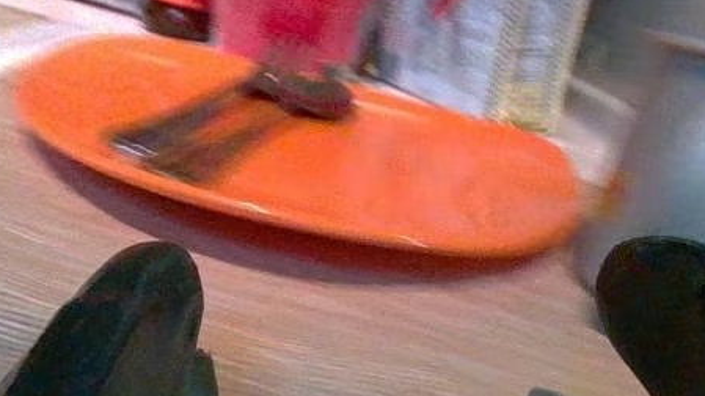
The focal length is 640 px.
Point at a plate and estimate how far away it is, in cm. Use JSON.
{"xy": [99, 84], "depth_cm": 24.6}
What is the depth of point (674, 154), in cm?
16.3
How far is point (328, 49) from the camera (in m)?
0.414
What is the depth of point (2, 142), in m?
0.185
